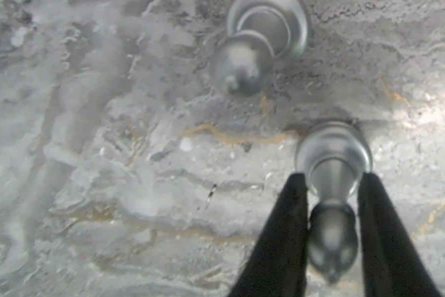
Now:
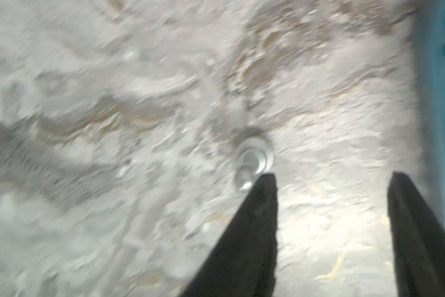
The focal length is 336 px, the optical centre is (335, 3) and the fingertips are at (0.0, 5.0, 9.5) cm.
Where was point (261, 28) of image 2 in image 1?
out of view
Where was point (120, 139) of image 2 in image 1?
out of view
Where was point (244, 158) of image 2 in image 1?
[245, 23]
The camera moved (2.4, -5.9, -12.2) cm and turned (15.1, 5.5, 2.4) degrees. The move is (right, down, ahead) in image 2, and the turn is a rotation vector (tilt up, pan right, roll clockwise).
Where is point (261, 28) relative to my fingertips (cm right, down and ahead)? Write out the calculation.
In image 1: out of view, so can't triangulate
Depth by eye ≈ 22.3 cm
Right of the camera = (x − centre x) × depth ÷ focal length = (261 − 335) × 22.3 ÷ 336 = -4.9 cm
Down from the camera = (y − centre y) × depth ÷ focal length = (28 − 3) × 22.3 ÷ 336 = 1.7 cm
From the fingertips = (right, down, depth) − fingertips = (-4.9, 1.7, 22.3) − (0.0, 5.0, 9.5) = (-4.9, -3.3, 12.8) cm
Between the fingers? no
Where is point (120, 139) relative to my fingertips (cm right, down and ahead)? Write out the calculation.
In image 1: out of view, so can't triangulate
Depth by eye ≈ 21.5 cm
Right of the camera ≈ -13.7 cm
Down from the camera ≈ 8.2 cm
From the fingertips = (right, down, depth) − fingertips = (-13.7, 8.2, 21.5) − (0.0, 5.0, 9.5) = (-13.7, 3.2, 12.0) cm
Between the fingers? no
